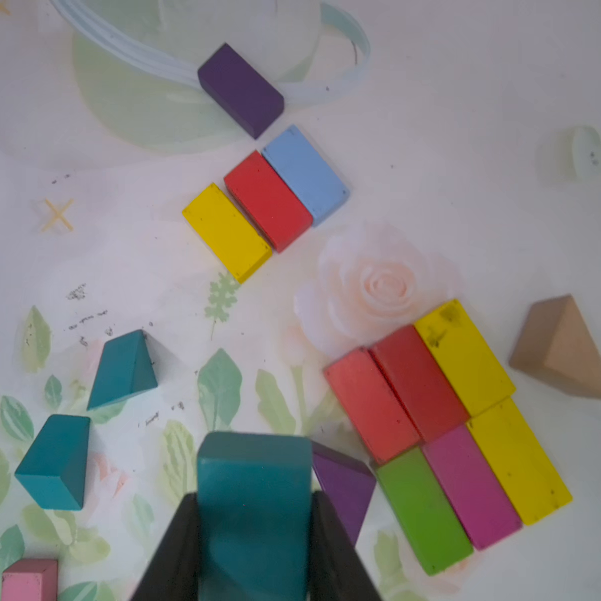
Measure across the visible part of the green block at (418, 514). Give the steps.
Actual span: about 2.9 cm
Edges: (400, 524), (446, 499)
Span in the image = sqrt((446 - 400)^2 + (524 - 499)^2) = 52 px
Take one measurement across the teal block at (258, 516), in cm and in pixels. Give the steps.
Actual span: about 2.7 cm
Edges: (199, 516), (309, 516)
Span in the image = 309 - 199 = 110 px
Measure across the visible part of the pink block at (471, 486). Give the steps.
Actual span: about 2.8 cm
Edges: (449, 499), (494, 475)
Span in the image = sqrt((494 - 449)^2 + (499 - 475)^2) = 51 px
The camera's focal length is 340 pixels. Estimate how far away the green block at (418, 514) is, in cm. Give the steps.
Distance = focal length * actual span / span in the image = 340 * 2.9 / 52 = 19.0 cm
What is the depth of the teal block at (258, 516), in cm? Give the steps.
Distance = focal length * actual span / span in the image = 340 * 2.7 / 110 = 8.3 cm
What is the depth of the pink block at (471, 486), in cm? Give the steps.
Distance = focal length * actual span / span in the image = 340 * 2.8 / 51 = 18.7 cm
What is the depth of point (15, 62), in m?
0.265
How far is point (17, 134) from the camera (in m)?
0.258
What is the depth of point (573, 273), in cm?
20.9
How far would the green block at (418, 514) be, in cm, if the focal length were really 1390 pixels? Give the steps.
Distance = focal length * actual span / span in the image = 1390 * 2.9 / 52 = 77.5 cm
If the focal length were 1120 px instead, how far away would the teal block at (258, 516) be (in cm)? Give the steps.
Distance = focal length * actual span / span in the image = 1120 * 2.7 / 110 = 27.5 cm
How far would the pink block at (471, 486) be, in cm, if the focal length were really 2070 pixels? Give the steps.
Distance = focal length * actual span / span in the image = 2070 * 2.8 / 51 = 113.6 cm
